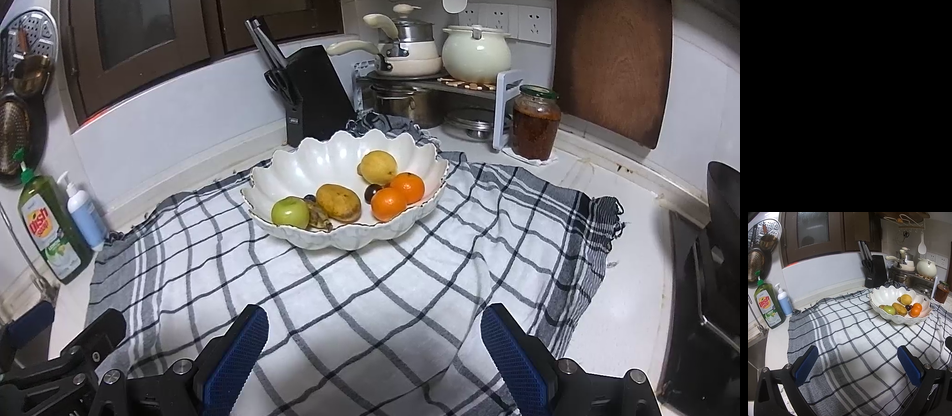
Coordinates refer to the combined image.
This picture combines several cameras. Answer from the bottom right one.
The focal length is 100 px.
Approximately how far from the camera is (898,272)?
61.1 cm

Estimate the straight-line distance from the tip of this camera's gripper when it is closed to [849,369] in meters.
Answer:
0.139

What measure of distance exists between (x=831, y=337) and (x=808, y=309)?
0.240m

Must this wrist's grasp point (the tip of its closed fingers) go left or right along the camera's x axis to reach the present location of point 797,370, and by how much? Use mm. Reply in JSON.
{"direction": "left", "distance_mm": 55}

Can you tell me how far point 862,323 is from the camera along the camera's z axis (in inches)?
14.24

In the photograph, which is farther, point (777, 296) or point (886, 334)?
point (777, 296)

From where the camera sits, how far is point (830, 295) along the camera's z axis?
601 mm

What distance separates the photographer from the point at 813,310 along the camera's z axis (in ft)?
1.553

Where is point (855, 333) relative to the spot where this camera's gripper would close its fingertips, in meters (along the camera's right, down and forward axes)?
(0.009, 0.026, 0.196)

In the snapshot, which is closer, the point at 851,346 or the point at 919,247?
the point at 851,346

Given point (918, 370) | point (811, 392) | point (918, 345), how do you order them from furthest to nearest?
point (918, 345) > point (811, 392) > point (918, 370)

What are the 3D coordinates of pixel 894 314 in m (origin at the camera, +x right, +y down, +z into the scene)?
(0.160, 0.000, 0.328)

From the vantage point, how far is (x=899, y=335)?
0.296m

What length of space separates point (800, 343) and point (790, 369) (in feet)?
0.921

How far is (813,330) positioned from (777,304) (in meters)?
0.245

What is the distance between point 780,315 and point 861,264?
601mm

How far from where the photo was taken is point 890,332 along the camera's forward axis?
0.312m

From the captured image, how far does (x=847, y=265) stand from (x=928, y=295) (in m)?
0.624

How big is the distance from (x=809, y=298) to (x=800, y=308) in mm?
79

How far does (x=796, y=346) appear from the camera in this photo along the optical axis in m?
0.294

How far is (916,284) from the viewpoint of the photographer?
59.9 cm

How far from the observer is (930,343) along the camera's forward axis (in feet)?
0.774

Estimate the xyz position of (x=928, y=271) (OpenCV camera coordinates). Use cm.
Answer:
(51.8, -29.7, 44.1)

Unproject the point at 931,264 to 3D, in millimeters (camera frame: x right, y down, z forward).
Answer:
(529, -343, 407)

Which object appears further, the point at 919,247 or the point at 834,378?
the point at 919,247

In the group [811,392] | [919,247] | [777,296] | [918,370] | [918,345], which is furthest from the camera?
[919,247]

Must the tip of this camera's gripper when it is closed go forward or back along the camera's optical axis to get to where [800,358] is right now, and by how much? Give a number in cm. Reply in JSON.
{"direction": "back", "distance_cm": 5.0}
